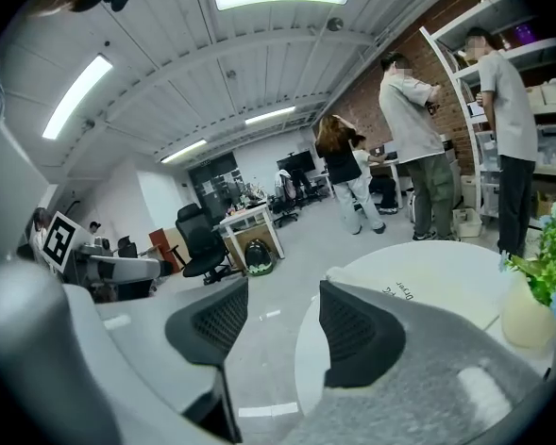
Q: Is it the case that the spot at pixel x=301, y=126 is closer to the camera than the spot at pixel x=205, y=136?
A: no
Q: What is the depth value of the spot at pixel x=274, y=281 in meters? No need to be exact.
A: ~1.5 meters
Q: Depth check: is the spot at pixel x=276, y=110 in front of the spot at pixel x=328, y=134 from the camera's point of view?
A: no
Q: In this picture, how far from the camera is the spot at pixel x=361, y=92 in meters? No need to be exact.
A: ~1.9 meters
